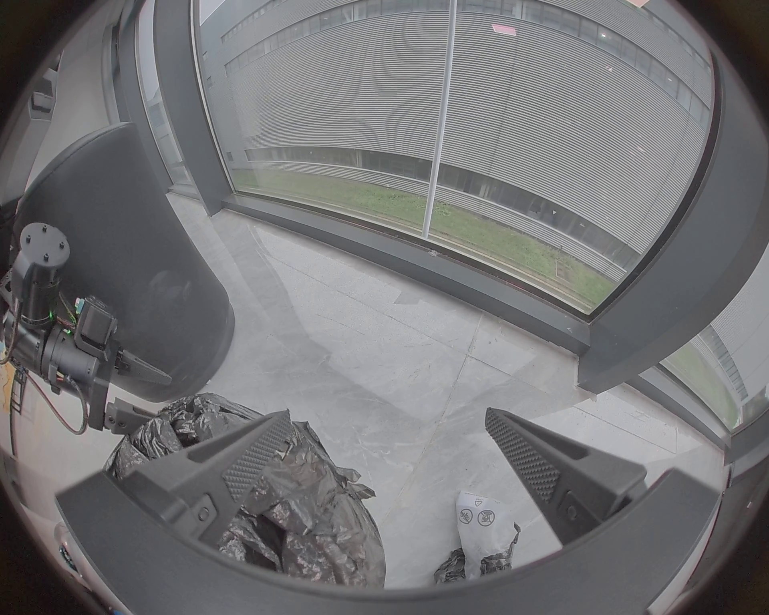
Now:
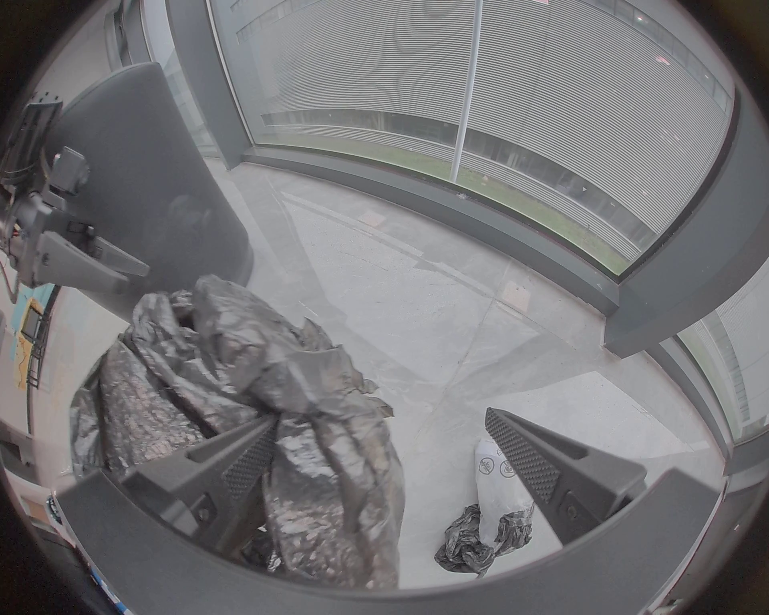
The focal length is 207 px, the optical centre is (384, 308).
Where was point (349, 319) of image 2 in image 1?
[330, 386]
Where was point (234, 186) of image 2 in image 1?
[216, 235]
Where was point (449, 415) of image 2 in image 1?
[429, 472]
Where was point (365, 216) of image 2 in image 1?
[342, 276]
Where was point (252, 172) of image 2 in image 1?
[232, 221]
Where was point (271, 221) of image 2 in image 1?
[251, 279]
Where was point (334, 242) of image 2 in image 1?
[313, 305]
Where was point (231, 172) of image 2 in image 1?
[212, 219]
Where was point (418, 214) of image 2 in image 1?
[393, 272]
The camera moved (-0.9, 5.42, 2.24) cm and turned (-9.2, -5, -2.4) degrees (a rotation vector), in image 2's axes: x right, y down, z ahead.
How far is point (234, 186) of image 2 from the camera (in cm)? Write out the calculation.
Same point in image 1: (216, 235)
Lens distortion: too large to triangulate
Depth by eye ≈ 58.0 cm
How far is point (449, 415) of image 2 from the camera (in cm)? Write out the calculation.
Same point in image 1: (429, 472)
Lens distortion: too large to triangulate
Depth by eye ≈ 25.9 cm
